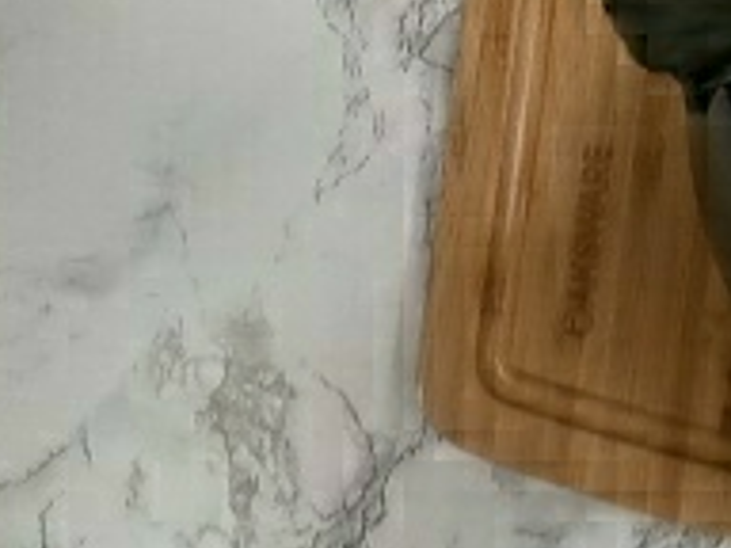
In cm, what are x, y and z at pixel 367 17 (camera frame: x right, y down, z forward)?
(0.1, -7.3, 34.0)

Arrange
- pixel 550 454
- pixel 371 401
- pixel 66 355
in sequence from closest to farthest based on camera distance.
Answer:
pixel 550 454, pixel 371 401, pixel 66 355

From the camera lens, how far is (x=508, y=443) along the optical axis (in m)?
0.29

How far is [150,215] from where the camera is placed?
1.155 feet

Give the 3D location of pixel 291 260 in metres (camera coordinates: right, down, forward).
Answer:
(-0.021, -0.004, 0.337)

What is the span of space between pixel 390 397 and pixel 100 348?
0.286 feet

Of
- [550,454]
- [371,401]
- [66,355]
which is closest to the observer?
[550,454]

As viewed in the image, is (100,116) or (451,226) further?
(100,116)

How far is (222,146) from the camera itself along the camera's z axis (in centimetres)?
34.8

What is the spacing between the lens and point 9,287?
1.188 ft

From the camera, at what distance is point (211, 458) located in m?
0.34

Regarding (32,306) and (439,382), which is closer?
(439,382)

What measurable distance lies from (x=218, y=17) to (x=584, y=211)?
12.9cm

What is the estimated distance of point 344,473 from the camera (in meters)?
0.32

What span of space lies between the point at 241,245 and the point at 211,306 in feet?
0.06

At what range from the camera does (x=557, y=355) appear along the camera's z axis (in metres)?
0.29

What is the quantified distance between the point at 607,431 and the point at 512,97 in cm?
9.0

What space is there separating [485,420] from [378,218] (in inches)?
2.73

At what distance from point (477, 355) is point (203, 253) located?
0.09 m

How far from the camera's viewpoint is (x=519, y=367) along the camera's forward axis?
29.3 cm

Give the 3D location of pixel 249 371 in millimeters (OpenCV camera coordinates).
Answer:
(-32, 27, 336)

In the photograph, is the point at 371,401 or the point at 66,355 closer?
the point at 371,401

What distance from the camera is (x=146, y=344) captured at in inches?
13.64
